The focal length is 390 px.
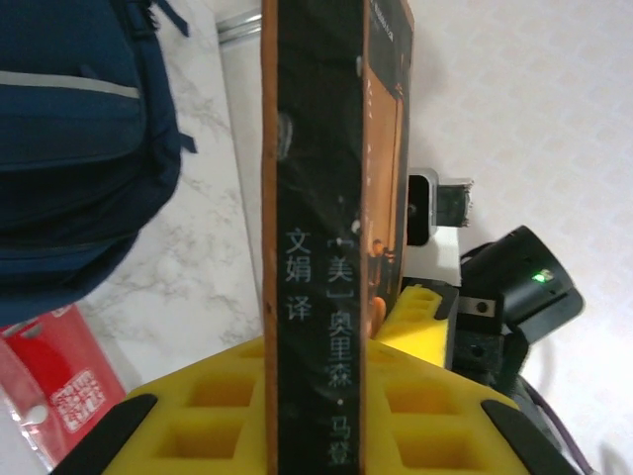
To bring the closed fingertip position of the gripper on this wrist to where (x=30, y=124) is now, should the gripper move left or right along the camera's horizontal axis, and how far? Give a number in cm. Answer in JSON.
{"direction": "left", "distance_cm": 17.6}

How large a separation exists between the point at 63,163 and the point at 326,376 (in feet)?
0.902

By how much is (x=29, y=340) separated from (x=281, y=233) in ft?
1.035

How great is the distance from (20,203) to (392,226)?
0.229 metres

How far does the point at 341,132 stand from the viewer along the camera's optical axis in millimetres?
49

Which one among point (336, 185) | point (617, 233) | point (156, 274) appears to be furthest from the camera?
point (617, 233)

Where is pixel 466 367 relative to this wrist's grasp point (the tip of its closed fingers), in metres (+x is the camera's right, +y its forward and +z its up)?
(0.080, 0.110, -0.040)

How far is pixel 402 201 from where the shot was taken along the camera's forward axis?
0.176 m

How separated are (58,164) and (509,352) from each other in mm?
335

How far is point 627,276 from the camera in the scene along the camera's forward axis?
1.909ft

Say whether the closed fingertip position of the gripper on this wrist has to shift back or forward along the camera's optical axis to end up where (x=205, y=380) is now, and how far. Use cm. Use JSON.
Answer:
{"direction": "back", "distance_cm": 2.5}

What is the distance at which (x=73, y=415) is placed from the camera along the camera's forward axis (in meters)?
0.297

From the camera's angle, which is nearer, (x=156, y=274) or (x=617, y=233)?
(x=156, y=274)

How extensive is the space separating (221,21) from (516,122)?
1.839 ft

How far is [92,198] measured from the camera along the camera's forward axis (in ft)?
0.940

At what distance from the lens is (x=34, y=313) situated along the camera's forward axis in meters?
0.236

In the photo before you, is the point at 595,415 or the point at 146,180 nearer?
the point at 146,180

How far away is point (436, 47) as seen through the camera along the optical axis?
0.655 meters

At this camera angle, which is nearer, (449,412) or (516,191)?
(449,412)

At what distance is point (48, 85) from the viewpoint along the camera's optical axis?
0.826ft

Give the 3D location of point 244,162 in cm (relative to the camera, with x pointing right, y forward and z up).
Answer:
(-13.4, 74.0, 13.9)

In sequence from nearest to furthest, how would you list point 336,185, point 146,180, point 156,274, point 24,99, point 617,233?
1. point 336,185
2. point 24,99
3. point 146,180
4. point 156,274
5. point 617,233

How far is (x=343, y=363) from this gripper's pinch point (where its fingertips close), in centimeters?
4.8

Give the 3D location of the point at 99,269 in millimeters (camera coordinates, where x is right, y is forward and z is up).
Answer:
(-152, 270, -24)

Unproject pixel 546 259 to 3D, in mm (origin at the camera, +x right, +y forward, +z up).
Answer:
(153, 255, -16)

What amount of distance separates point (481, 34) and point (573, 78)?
0.524 ft

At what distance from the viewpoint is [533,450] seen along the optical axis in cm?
5.2
